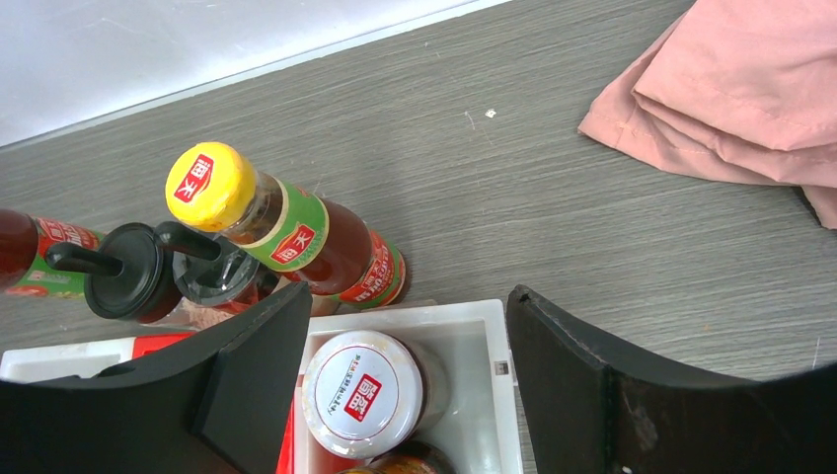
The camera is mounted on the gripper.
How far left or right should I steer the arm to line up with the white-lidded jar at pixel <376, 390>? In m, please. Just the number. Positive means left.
0.015
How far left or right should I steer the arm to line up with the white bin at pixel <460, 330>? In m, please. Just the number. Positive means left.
-0.029
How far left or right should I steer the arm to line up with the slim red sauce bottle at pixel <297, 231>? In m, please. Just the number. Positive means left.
0.048
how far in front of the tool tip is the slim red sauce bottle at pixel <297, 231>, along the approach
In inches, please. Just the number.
1.7
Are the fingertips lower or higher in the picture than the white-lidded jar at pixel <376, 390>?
higher
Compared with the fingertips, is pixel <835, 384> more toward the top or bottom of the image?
bottom
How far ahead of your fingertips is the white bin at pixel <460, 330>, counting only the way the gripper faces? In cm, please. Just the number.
3.1
